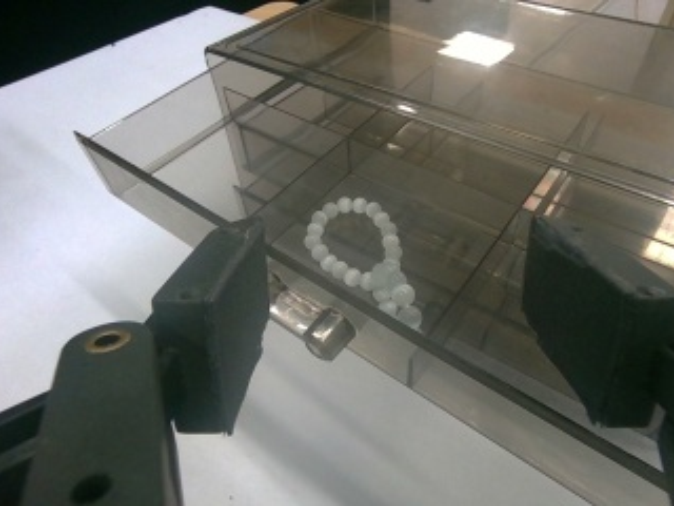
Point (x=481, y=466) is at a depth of 18 cm.
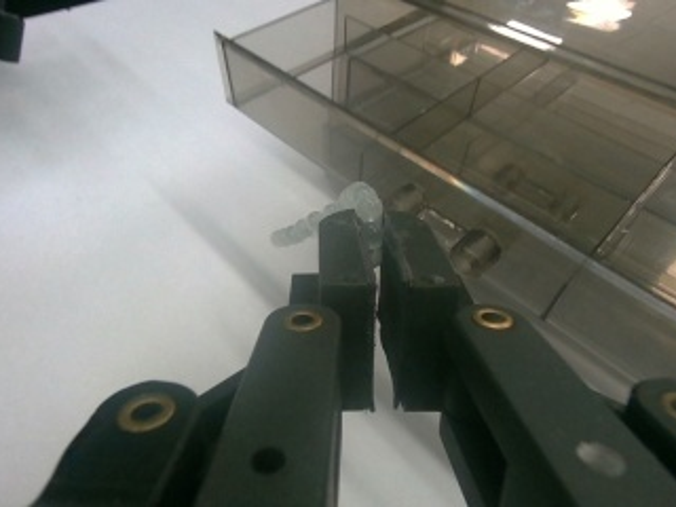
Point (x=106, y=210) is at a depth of 25 cm.
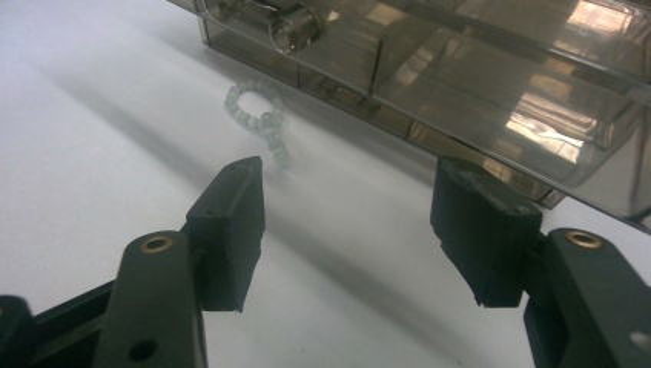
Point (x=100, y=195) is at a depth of 15 cm.
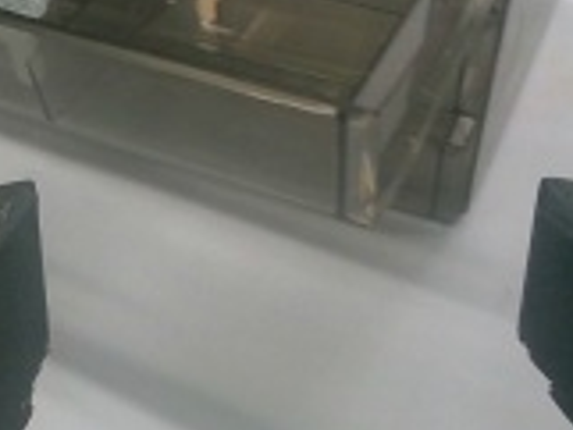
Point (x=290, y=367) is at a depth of 21 cm.
